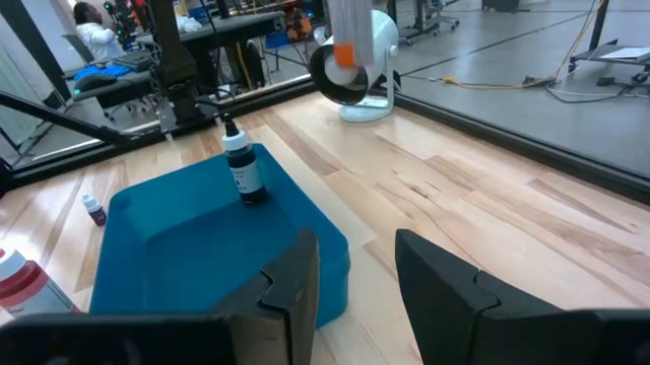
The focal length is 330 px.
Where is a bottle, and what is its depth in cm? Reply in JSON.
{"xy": [240, 153], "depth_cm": 39.0}
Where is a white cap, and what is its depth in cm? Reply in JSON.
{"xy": [16, 264], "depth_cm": 26.4}
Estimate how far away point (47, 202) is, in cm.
55.2
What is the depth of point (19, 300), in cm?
26.5
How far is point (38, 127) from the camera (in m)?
3.506
